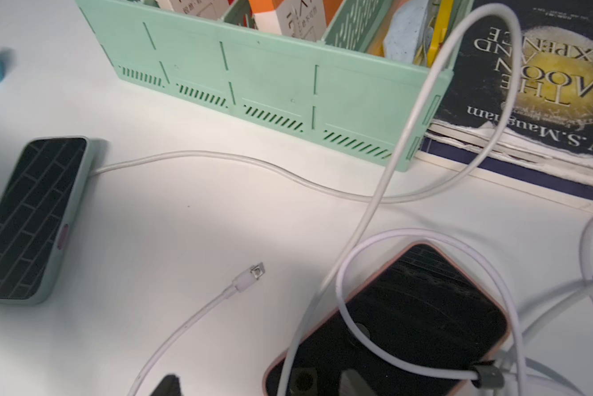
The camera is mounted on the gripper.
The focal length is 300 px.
Input: What's the lateral misalignment of the phone at (18,258) relative to the jaws? A rough figure will do.
Output: left: 20 cm
Input: How far past the fingertips, in the pointing direction, is the phone at (18,258)? A rough figure will do.
Output: about 14 cm
